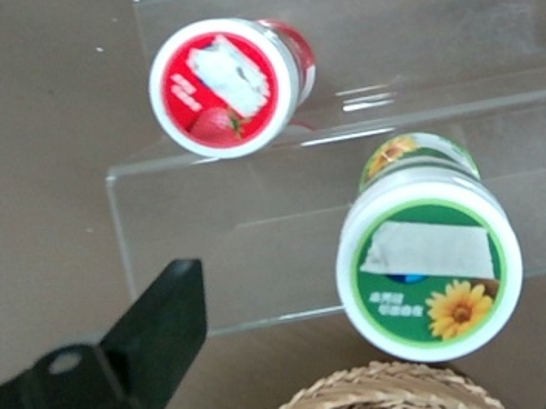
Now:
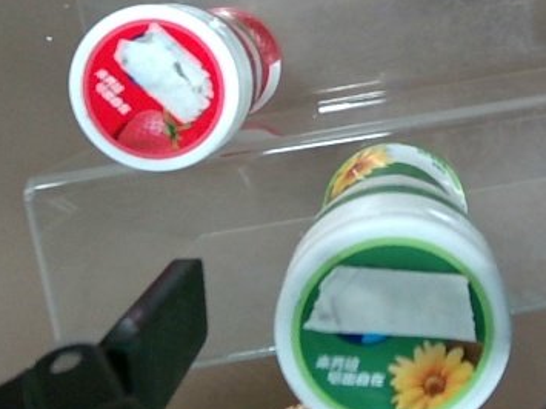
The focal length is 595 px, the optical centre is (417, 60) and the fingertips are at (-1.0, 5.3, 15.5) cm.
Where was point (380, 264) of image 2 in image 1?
[418, 219]
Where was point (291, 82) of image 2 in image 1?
[324, 83]
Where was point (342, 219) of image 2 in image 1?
[386, 186]
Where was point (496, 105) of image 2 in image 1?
[503, 99]
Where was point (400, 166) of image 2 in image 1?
[426, 150]
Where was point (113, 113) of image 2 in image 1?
[186, 110]
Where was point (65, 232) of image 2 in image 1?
[141, 213]
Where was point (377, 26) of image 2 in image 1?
[398, 34]
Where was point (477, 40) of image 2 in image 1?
[486, 44]
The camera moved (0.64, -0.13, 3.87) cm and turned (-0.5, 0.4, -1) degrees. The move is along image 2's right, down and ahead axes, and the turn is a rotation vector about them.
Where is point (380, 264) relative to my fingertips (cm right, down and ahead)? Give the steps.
Same point in image 1: (418, 219)
Lens distortion: small
Without the rotation = (418, 219) rotated by (0.5, -0.4, 1) degrees = (411, 213)
Parallax in y = 213 − 264 = -51 px
Pixels from centre = 213 − 60 = 153 px
Depth = (focal length × move down − pixels from centre × move ahead) / parallax = (595 × (-0.13) − 153 × 3.87) / (-51) = (-77.35 − 592.11) / (-51) = -669.46 / (-51) = 13.1 cm
Right of the camera = (x − centre x) × depth / focal length = (380 − 417) × 13.1 / 595 = -0.8 cm
Down from the camera = (y − centre y) × depth / focal length = (264 − 60) × 13.1 / 595 = 4.5 cm
From the fingertips = (right, down, depth) − fingertips = (-0.8, 4.5, 13.1) − (-1.0, 5.3, 15.5) = (0.2, -0.8, -2.4) cm
Between the fingers? maybe
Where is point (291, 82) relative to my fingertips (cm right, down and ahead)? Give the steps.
Same point in image 1: (324, 83)
Lens distortion: small
Without the rotation = (324, 83) rotated by (0.5, -0.4, 1) degrees = (319, 76)
Parallax in x = 319 − 291 = 28 px
Pixels from centre = 319 − 417 = -98 px
Depth = (focal length × move right − pixels from centre × move ahead) / parallax = (595 × 0.64 − (-98) × 3.87) / 28 = (380.8 − (-379.26)) / 28 = 760.06 / 28 = 27.1 cm
Right of the camera = (x − centre x) × depth / focal length = (291 − 417) × 27.1 / 595 = -5.7 cm
Down from the camera = (y − centre y) × depth / focal length = (82 − 60) × 27.1 / 595 = 1.0 cm
From the fingertips = (right, down, depth) − fingertips = (-5.7, 1.0, 27.1) − (-1.0, 5.3, 15.5) = (-4.7, -4.3, 11.6) cm
Between the fingers? no
